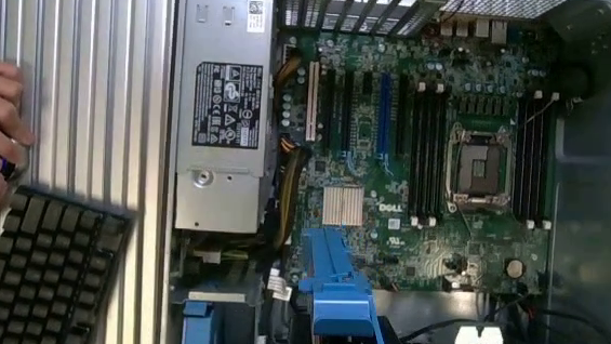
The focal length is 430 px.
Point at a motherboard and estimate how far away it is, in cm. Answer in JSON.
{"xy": [426, 169], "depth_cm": 48.5}
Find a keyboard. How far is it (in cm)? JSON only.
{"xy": [30, 300], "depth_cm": 45.4}
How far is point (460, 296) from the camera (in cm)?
49.9
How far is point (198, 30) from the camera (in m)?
0.323
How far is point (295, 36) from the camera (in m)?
0.474
